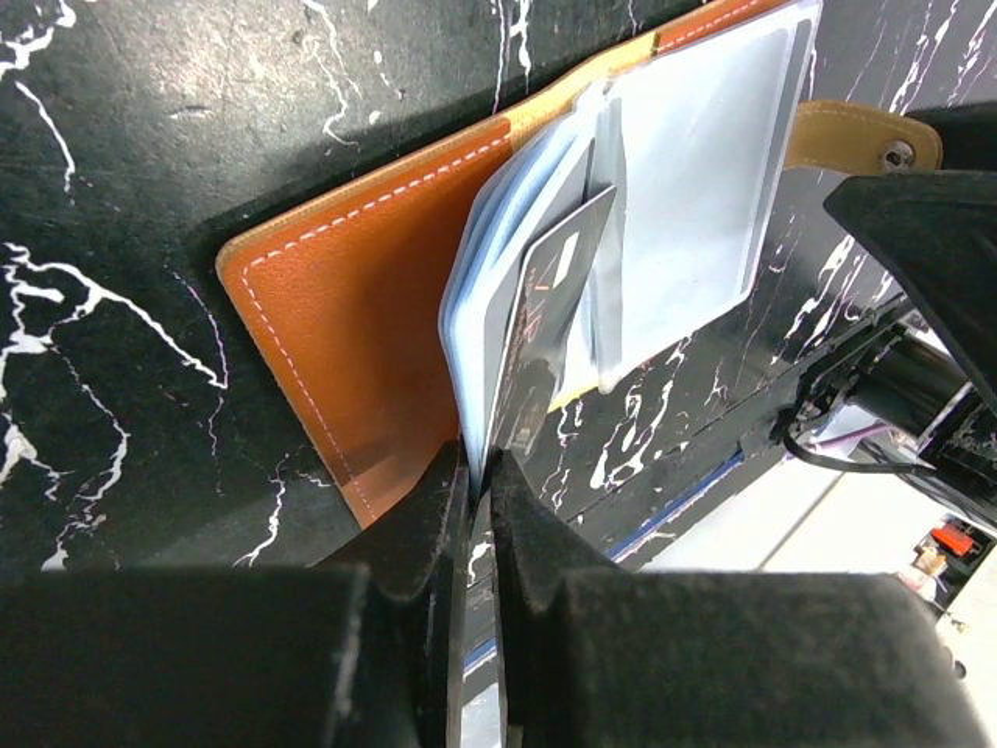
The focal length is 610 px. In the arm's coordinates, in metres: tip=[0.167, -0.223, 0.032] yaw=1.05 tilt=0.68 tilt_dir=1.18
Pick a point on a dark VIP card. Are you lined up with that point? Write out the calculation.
Dark VIP card: at (558, 257)
Spot straight below the gripper: (447, 422)
Offset right in the image ≈ 0.021 m
Offset up in the image ≈ 0.049 m
Image right, in the arm's axes = (cos(yaw), sin(yaw)) = (cos(1.05), sin(1.05)) = (0.498, 0.867)
Image up, in the arm's axes = (-sin(yaw), cos(yaw)) = (-0.867, 0.498)
Move = offset right × image right + offset up × image up = 0.021 × (0.498, 0.867) + 0.049 × (-0.867, 0.498) = (-0.032, 0.043) m
Goal = tip + move = (0.167, -0.223) + (-0.032, 0.043) = (0.135, -0.180) m
Distance to move = √((-0.032)² + 0.043²) = 0.054 m
Lined up (within 0.02 m)? 0.054 ≥ 0.02, so no
